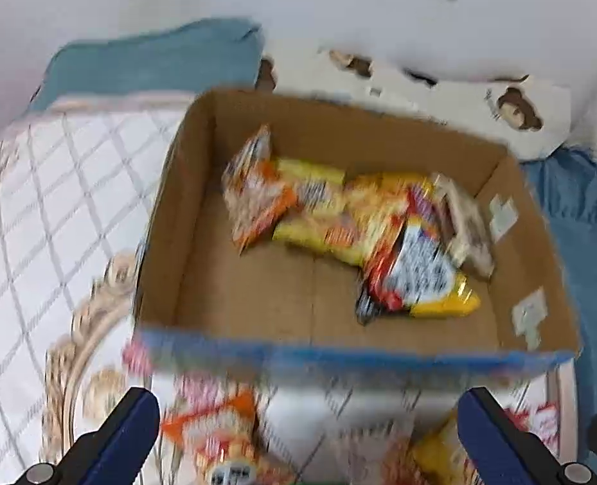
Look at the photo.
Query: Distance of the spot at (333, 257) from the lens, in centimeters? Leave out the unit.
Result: 37.5
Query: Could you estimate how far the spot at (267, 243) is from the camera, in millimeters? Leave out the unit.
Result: 371
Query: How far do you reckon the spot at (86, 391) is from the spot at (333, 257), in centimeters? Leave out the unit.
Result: 25.6
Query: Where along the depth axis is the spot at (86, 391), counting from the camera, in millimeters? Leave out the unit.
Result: 282
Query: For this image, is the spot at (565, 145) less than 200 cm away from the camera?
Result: Yes
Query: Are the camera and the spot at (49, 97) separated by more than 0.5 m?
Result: Yes
